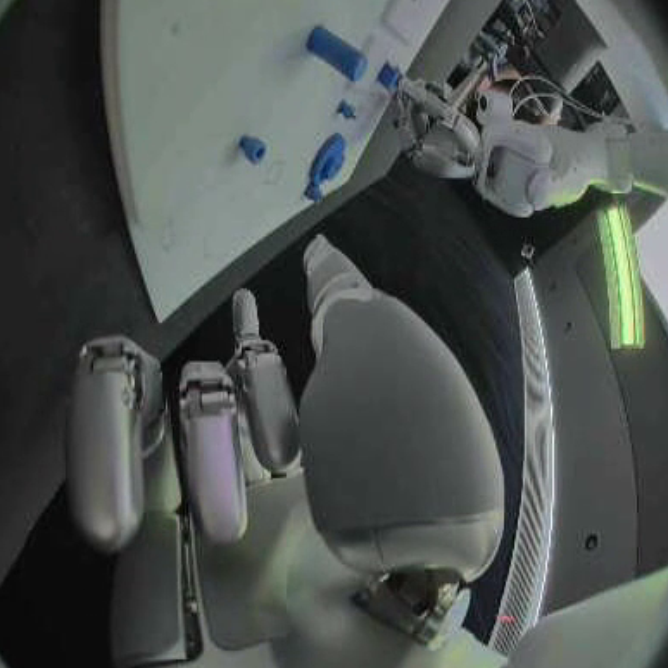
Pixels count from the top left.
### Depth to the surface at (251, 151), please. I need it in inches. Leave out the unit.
4.8

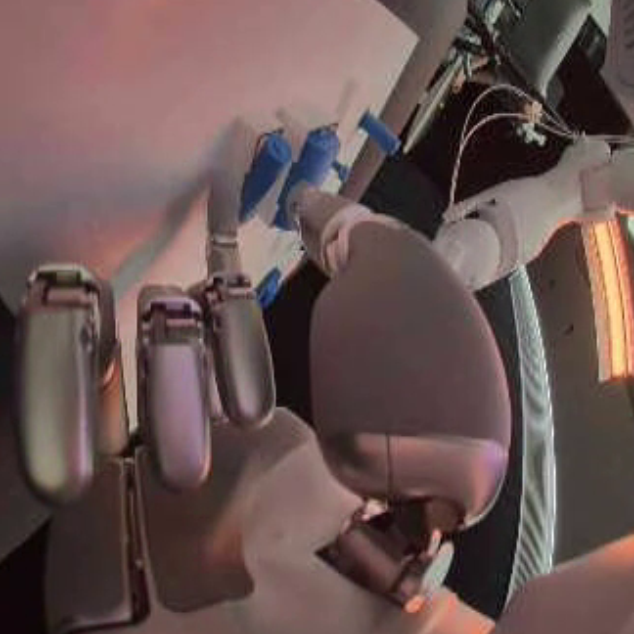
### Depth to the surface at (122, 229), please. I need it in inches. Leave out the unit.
3.2

